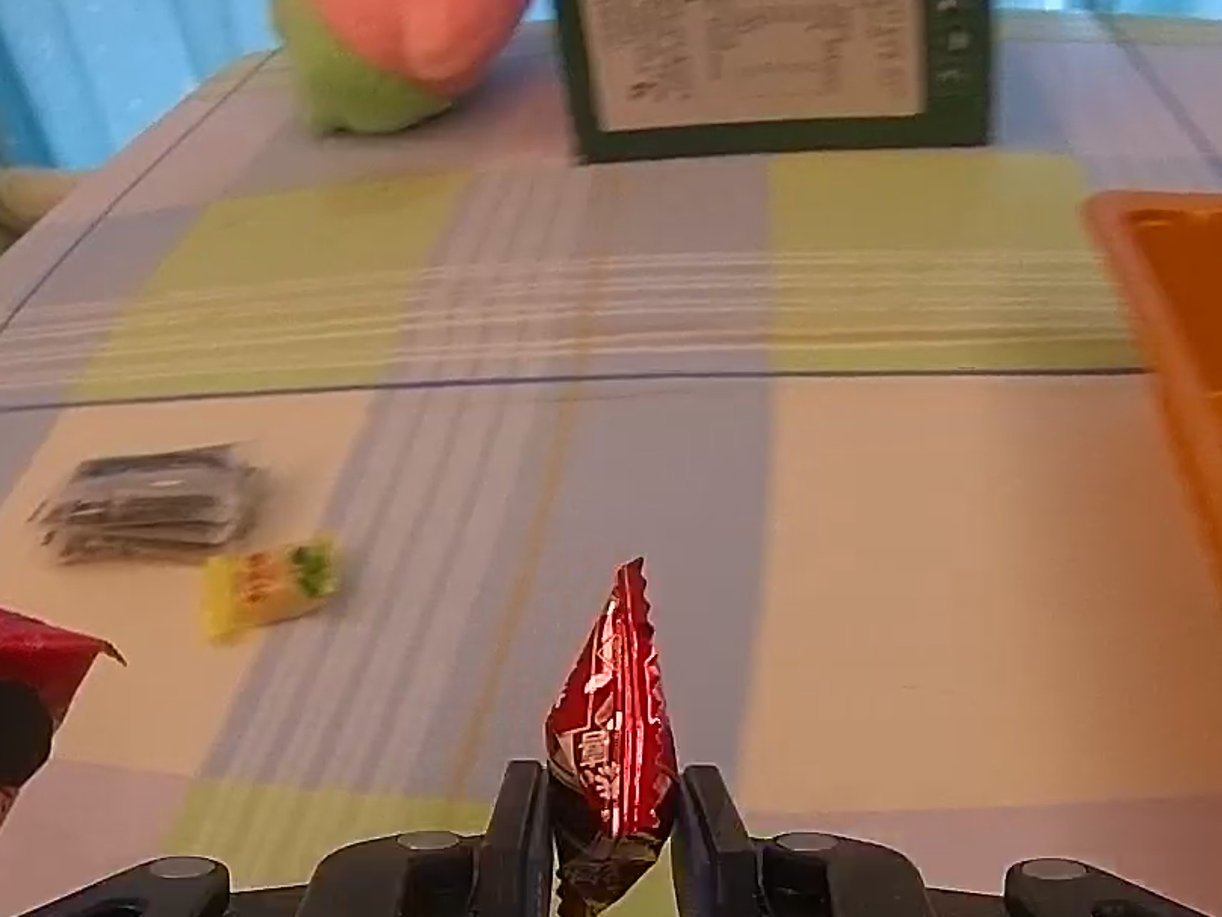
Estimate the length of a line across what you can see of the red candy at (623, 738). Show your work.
Physical span: about 1.4 cm
Edge pixels: (546, 744), (673, 735)
Span in pixels = sqrt((673 - 546)^2 + (744 - 735)^2) = 127 px
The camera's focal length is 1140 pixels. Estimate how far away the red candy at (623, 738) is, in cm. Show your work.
Depth = focal length * physical span / span in pixels = 1140 * 1.4 / 127 = 12.6 cm
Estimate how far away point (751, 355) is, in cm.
40.0
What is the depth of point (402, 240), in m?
0.50
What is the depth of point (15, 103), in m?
1.25
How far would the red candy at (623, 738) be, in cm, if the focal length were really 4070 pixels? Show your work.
Depth = focal length * physical span / span in pixels = 4070 * 1.4 / 127 = 44.9 cm
